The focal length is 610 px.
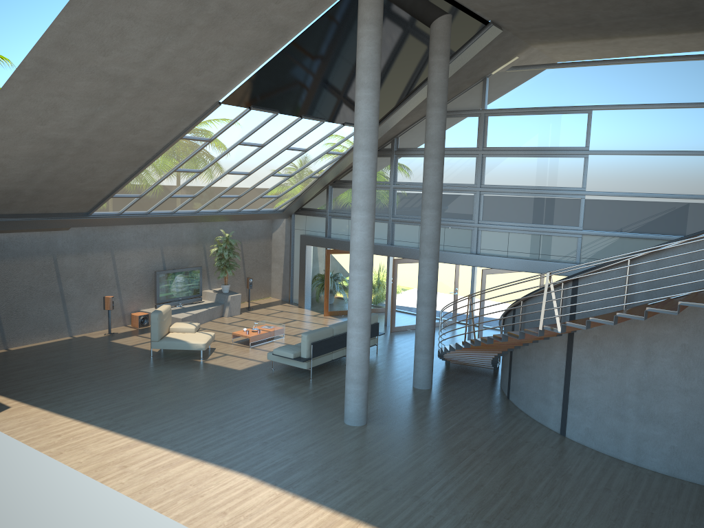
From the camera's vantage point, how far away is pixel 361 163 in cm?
932

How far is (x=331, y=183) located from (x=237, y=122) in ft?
20.7

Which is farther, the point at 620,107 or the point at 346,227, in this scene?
the point at 346,227

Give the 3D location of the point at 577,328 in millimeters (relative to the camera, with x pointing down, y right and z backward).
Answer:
(880, 3084, -8350)

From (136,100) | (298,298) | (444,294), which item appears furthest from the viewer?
(298,298)

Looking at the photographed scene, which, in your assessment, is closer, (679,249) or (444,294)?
(679,249)

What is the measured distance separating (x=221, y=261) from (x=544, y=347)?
1028 centimetres

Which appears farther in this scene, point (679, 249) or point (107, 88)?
point (107, 88)

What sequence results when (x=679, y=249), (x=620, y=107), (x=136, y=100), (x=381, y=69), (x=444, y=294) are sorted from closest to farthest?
(x=679, y=249)
(x=136, y=100)
(x=381, y=69)
(x=620, y=107)
(x=444, y=294)

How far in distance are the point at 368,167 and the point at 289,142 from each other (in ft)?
16.2

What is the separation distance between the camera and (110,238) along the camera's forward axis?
15.3m

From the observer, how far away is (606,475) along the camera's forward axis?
8.44 meters

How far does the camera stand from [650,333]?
8.51 meters

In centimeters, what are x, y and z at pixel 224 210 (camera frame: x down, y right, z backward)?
(-148, -349, -1667)

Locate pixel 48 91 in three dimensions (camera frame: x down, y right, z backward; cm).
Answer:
(-248, -436, -875)

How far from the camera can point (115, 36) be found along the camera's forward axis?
8.16 meters

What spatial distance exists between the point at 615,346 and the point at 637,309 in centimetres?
120

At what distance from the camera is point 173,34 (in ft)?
28.1

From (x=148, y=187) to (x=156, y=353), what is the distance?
366 centimetres

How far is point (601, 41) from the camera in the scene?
13.2 m

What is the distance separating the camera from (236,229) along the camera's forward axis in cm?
1888

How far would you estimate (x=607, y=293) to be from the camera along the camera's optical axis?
8955 millimetres

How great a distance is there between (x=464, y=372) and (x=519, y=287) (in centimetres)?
350
